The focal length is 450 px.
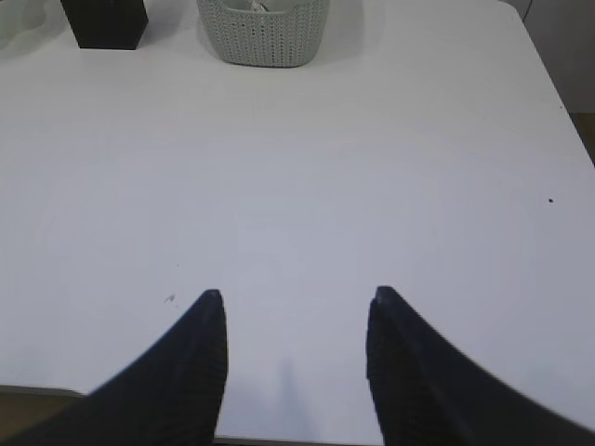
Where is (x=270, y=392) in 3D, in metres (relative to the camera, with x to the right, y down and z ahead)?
(-0.020, 0.129, 0.317)

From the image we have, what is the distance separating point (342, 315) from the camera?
0.353m

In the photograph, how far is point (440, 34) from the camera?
0.598 m

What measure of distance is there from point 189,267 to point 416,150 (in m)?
0.253

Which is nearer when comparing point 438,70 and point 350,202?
point 350,202

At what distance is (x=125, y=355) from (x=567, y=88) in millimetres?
1107

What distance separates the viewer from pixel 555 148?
46.8 centimetres

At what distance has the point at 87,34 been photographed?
1.846 ft

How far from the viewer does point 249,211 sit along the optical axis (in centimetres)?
41.6

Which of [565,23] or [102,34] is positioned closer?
[102,34]

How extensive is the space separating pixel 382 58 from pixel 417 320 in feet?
1.700

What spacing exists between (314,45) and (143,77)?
204 mm

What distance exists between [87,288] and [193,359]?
31.7 cm

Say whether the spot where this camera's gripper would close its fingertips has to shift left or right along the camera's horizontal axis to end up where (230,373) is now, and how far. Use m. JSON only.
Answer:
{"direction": "left", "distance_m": 0.048}

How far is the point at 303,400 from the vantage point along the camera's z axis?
0.314m

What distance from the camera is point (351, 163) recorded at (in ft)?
1.491

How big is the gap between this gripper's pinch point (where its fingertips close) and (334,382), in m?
0.225

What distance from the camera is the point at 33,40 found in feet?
1.910

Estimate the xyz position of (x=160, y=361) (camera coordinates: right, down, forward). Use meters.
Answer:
(-0.025, 0.028, 0.082)

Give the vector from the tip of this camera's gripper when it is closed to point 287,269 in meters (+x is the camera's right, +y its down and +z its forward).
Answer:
(-0.008, 0.028, 0.256)

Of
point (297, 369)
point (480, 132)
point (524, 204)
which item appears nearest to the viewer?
point (297, 369)

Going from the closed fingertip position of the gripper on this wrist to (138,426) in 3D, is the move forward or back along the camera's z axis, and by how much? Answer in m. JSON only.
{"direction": "back", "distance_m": 0.058}

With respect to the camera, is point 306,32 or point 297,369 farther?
point 306,32

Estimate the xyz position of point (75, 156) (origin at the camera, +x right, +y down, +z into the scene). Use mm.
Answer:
(-221, -48, 456)

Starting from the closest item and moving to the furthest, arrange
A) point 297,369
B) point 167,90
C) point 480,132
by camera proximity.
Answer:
1. point 297,369
2. point 480,132
3. point 167,90

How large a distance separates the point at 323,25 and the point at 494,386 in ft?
1.684

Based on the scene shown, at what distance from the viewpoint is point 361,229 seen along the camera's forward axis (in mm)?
403
